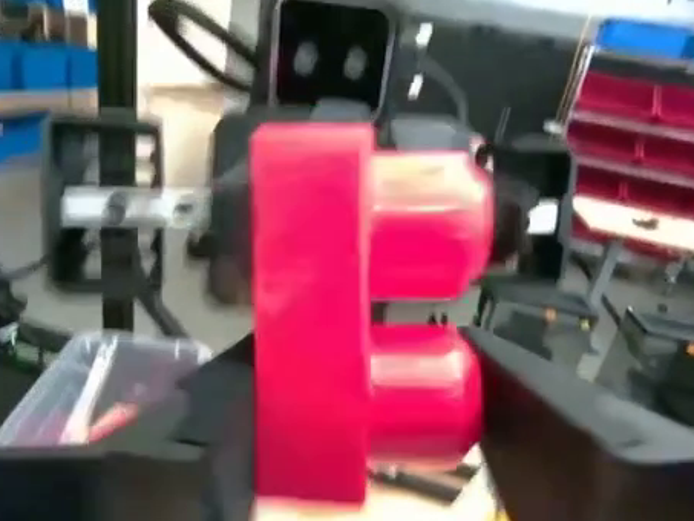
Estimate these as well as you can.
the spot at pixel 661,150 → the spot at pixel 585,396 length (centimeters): 481.1
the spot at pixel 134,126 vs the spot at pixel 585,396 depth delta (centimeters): 7.7
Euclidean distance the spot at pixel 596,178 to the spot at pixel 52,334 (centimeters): 432.1
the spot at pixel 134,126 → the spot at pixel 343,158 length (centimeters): 10.3
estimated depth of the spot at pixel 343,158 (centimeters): 7.8
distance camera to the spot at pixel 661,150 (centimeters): 408.9
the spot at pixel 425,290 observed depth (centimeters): 9.1
